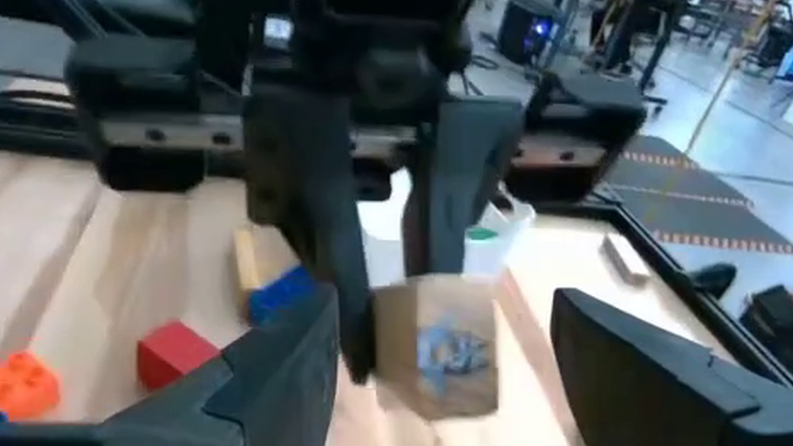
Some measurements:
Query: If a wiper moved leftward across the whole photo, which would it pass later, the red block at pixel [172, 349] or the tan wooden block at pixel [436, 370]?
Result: the red block
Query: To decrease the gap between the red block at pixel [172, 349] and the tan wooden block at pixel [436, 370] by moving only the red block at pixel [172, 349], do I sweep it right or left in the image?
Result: right
